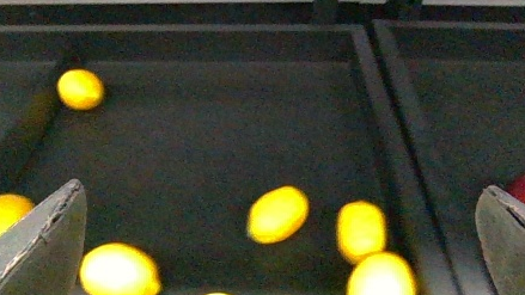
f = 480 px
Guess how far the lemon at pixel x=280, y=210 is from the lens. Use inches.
22.7
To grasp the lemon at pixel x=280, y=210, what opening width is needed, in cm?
5.9
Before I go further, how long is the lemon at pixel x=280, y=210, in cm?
8.6
